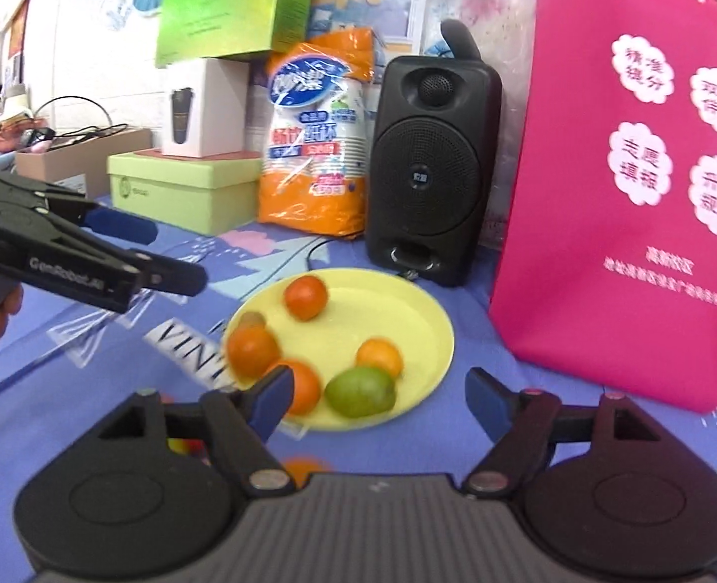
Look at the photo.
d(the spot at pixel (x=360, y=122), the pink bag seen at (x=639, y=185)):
0.33 meters.
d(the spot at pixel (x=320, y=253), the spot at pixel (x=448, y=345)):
0.21 meters.
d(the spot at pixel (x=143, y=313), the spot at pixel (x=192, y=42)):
0.41 meters.
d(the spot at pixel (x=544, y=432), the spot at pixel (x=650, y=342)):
0.27 meters.
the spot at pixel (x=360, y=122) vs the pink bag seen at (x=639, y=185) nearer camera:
The pink bag seen at (x=639, y=185).
